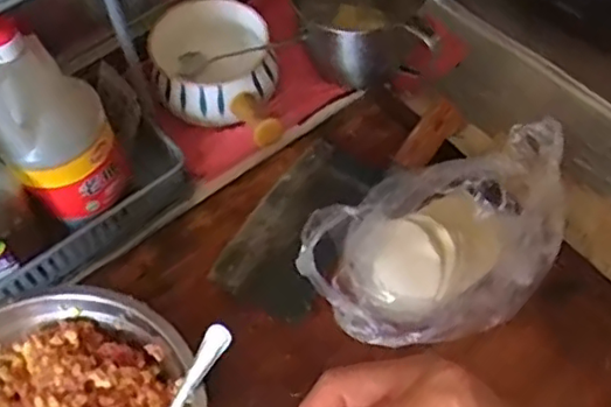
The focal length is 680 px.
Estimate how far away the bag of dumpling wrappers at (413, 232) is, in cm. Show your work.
Opposite edges: (295, 265), (562, 159)
Actual size ≈ 22.7 cm
Size in pixels = √((562 - 295)² + (265 - 159)²) = 287 px
Distance = focal length × actual size / size in pixels = 680 × 22.7 / 287 = 53.8 cm
